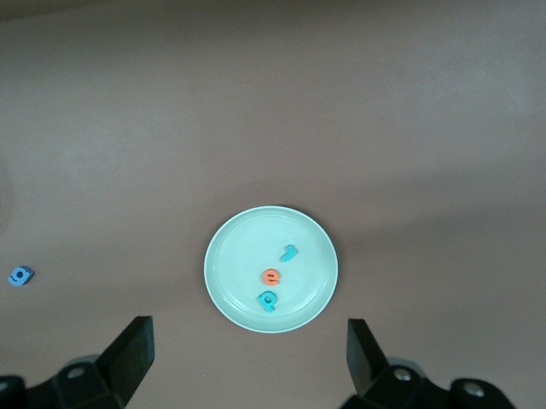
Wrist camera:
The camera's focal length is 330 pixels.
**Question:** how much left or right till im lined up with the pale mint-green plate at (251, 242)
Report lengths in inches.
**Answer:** Left 0.9 in

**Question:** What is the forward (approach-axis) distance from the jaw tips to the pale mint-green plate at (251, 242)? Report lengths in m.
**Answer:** 0.336 m

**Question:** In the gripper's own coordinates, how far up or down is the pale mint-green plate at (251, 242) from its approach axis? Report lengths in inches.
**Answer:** Down 1.4 in

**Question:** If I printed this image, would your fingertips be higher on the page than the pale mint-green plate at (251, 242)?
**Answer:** No

